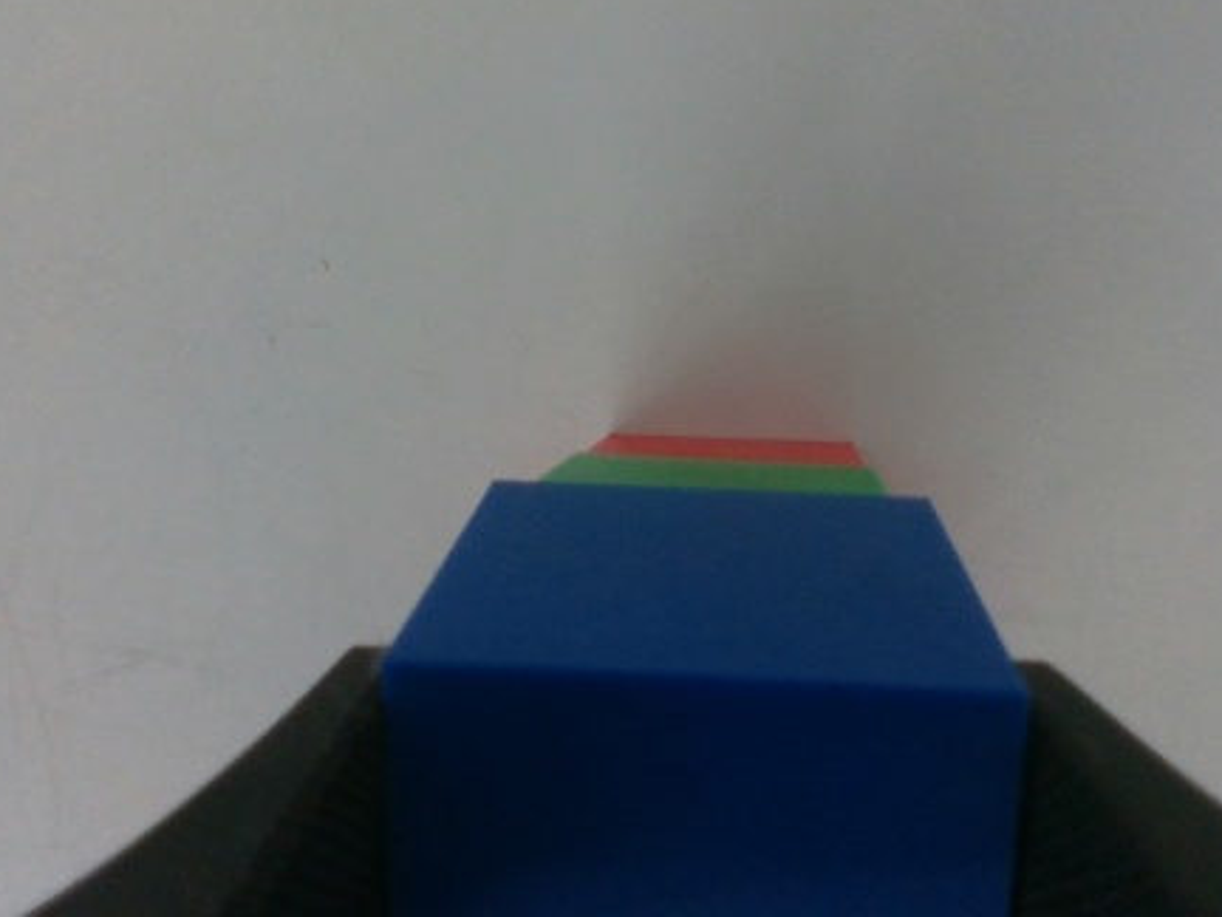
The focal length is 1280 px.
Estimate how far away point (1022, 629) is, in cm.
25.3
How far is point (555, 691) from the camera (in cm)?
10.6
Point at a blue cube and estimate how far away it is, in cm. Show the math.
Position in the image: (705, 694)
Edges: (383, 700), (1025, 700)
Apparent size = 1025 − 383 = 642 px
Real size ≈ 5.3 cm
Distance from the camera = focal length × real size / apparent size = 1280 × 5.3 / 642 = 10.6 cm
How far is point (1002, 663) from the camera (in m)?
0.111
